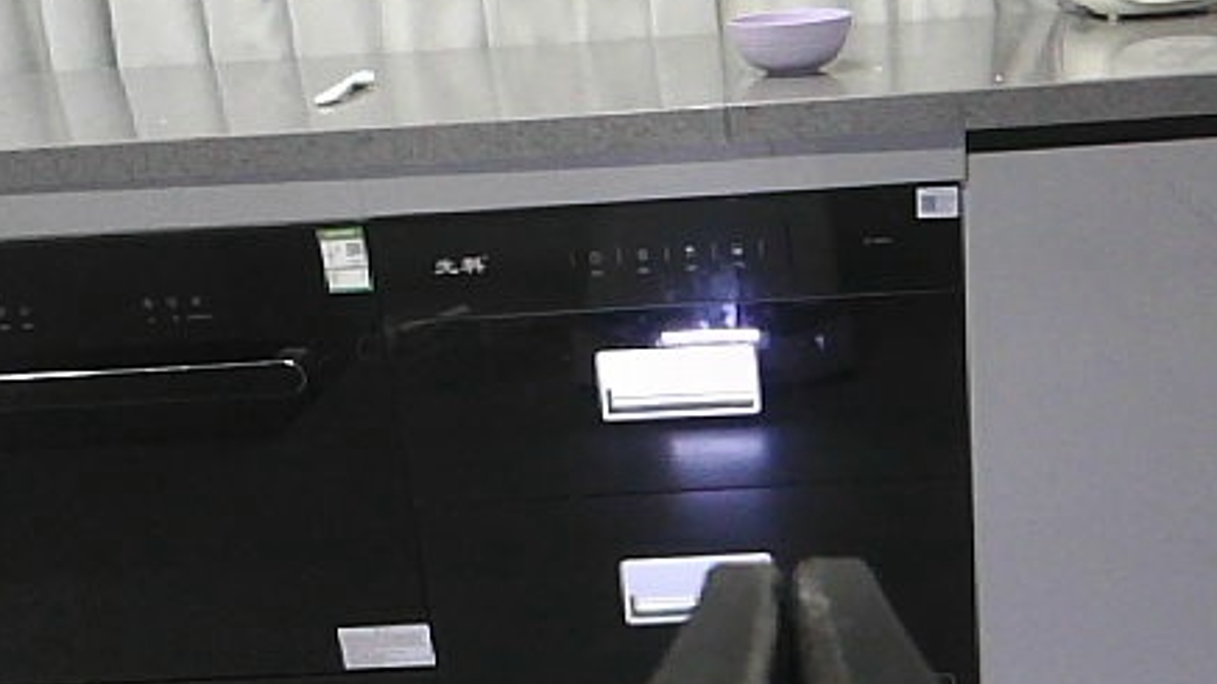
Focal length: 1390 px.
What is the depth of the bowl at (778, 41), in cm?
144.1
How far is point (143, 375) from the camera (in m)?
1.40
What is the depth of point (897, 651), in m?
0.10
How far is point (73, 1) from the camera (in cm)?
195.9
